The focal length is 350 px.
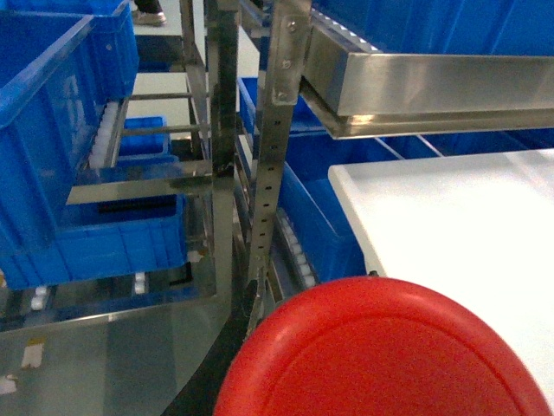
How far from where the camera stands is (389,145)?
114.4 centimetres

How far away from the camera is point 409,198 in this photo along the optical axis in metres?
0.502

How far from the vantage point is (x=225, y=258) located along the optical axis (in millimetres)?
784

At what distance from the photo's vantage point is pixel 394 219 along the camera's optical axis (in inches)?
18.48

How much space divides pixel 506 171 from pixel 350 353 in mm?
620

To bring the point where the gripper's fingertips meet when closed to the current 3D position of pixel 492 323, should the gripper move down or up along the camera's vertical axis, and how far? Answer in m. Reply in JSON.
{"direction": "down", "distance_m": 0.094}

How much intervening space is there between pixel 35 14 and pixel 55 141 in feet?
1.182

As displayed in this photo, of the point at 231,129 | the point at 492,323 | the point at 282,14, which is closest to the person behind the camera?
the point at 492,323

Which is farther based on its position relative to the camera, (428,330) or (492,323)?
(492,323)

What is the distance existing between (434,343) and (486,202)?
52.5 centimetres

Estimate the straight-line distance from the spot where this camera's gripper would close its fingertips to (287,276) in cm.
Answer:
78.0

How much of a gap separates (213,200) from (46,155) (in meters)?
0.281

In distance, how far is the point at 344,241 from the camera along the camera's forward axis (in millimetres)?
707

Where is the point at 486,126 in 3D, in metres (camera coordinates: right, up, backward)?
(0.293, 0.132, -0.505)

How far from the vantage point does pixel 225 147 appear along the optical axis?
56.0cm

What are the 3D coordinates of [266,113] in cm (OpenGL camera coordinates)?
(-3.0, 16.8, -56.6)

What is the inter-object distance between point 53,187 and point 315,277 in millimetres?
607

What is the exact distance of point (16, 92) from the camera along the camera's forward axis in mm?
339

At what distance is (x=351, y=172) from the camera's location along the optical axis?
525 mm

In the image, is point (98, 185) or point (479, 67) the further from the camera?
point (98, 185)

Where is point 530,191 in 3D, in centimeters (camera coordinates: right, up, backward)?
(38.8, 4.2, -54.9)

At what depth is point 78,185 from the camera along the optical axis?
1.746 ft

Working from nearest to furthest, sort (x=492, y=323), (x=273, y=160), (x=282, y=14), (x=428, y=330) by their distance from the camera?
(x=428, y=330) < (x=492, y=323) < (x=282, y=14) < (x=273, y=160)

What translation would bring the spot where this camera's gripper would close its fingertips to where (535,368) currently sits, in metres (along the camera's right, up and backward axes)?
(0.240, -0.127, -0.244)

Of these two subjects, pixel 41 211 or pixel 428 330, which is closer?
pixel 428 330

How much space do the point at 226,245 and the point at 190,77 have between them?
22.83 inches

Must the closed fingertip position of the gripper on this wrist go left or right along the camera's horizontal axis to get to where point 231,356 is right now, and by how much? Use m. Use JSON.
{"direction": "left", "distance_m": 0.019}
